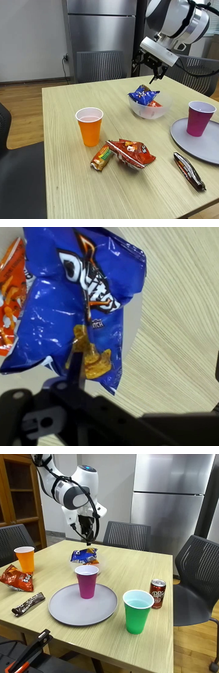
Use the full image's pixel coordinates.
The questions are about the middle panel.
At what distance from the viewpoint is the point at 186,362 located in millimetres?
455

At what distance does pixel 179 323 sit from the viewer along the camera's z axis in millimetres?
406

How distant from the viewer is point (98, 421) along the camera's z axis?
0.278 feet

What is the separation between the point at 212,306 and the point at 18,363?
35.3cm

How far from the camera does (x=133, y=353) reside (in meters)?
0.386

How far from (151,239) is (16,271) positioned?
0.182 m

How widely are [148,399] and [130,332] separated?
0.738ft

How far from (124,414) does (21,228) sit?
228 mm

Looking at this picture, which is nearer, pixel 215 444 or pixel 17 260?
pixel 215 444

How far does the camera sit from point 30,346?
0.186 m

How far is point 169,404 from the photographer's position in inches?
18.98

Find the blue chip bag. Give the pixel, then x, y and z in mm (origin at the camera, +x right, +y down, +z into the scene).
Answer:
[49,315], at (-46, -17, 188)

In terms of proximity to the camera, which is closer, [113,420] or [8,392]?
[113,420]

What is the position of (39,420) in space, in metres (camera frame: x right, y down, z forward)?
(-0.029, 0.035, 0.102)

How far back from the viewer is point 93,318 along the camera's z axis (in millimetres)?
199

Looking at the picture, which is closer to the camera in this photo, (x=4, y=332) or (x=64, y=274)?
(x=64, y=274)

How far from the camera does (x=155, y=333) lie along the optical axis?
0.390 metres

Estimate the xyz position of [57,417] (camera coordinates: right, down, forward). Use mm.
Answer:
(-22, 35, 106)
